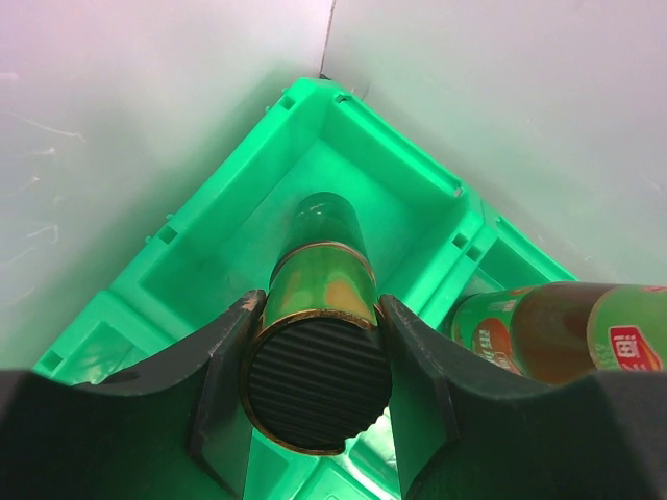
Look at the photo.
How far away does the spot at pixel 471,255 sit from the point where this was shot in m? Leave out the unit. 0.206
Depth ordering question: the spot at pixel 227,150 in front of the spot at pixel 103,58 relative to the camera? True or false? false
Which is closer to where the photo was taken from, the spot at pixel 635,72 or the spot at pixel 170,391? spot at pixel 170,391
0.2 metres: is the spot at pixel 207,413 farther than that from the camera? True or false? false
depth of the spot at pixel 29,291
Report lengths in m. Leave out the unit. 0.168
